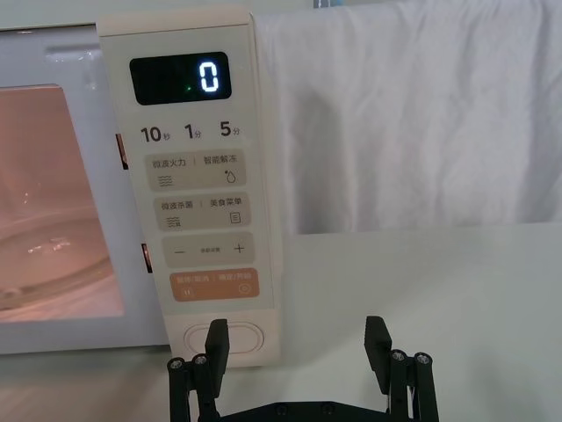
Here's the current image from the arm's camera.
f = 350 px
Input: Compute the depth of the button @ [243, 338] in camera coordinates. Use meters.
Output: 0.253 m.
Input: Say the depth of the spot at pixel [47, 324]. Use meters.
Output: 0.280 m.
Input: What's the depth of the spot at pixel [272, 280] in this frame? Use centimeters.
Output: 23.7 cm.
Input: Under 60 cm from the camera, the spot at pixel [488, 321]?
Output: Yes.
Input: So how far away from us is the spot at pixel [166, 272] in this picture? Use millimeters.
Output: 231 mm.
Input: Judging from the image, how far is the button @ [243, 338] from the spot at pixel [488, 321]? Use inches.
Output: 8.9 in.
